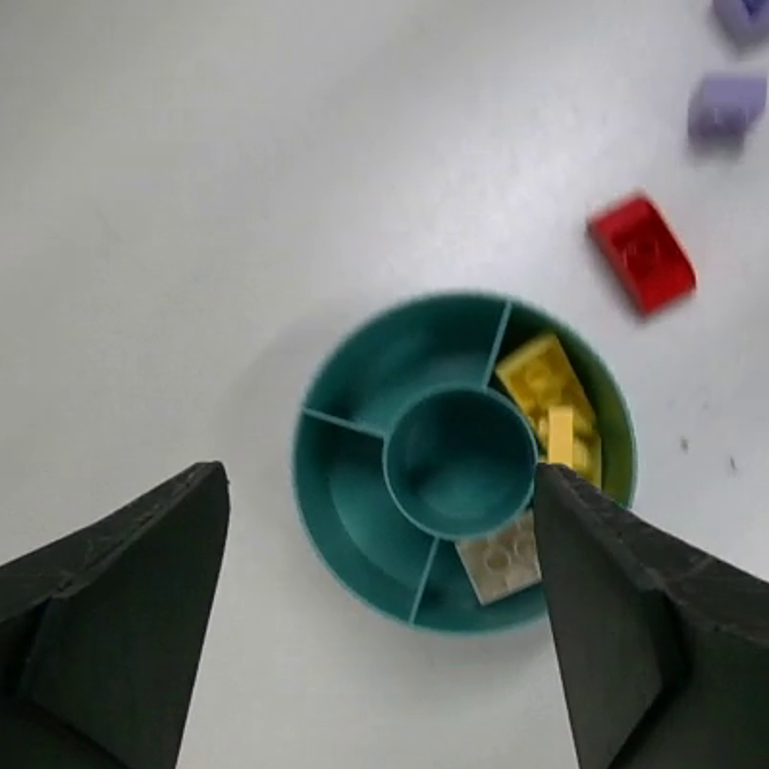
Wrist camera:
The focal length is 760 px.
To line the gripper up with the round teal plastic dish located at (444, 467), it needs to move 2.7 cm to the right.
The approach-axis offset between the TCP and the round teal plastic dish is 13.4 cm.
